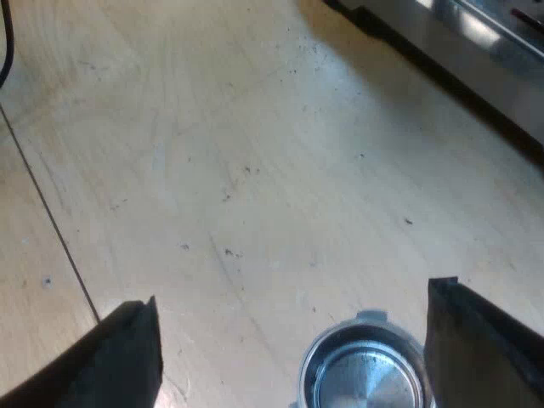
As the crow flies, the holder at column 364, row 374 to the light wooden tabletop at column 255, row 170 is 14 centimetres.
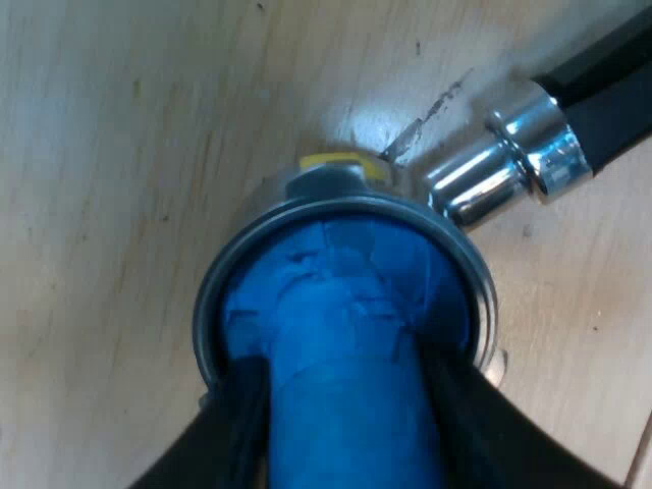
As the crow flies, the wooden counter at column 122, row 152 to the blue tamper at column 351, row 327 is 8 centimetres.
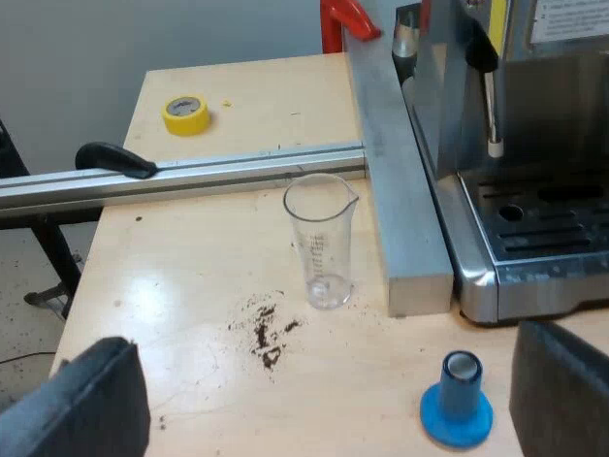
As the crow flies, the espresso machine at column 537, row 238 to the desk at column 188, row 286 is 30 centimetres.
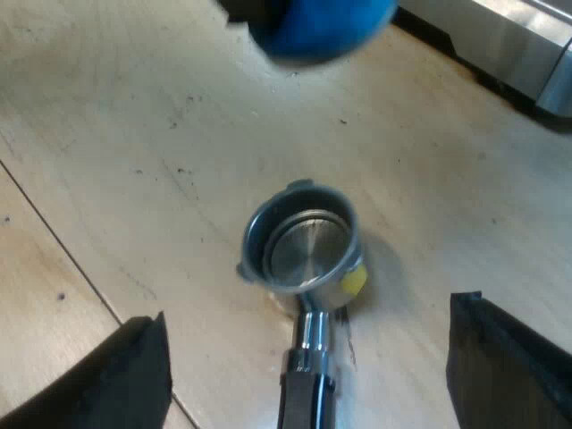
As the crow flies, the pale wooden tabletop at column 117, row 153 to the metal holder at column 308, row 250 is 15 centimetres.
